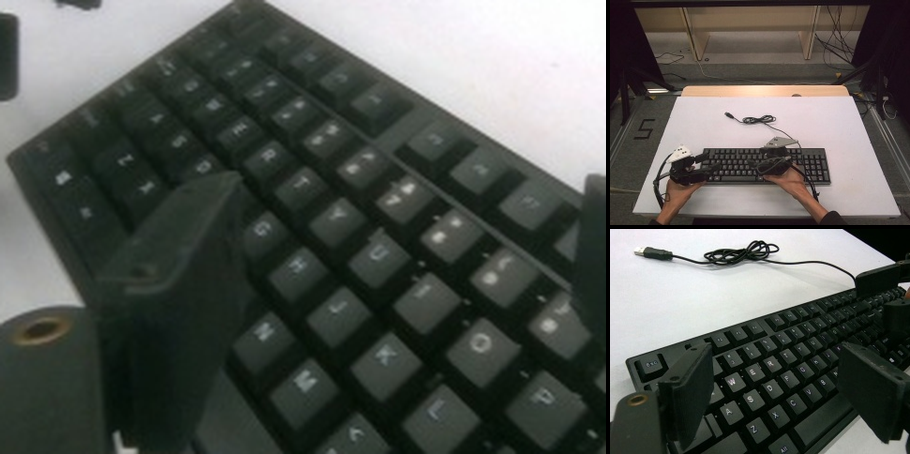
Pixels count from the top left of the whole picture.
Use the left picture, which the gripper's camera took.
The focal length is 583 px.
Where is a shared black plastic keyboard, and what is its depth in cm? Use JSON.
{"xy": [353, 268], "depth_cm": 16.2}
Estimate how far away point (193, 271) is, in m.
0.073
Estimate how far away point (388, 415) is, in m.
0.136
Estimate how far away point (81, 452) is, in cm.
4.9
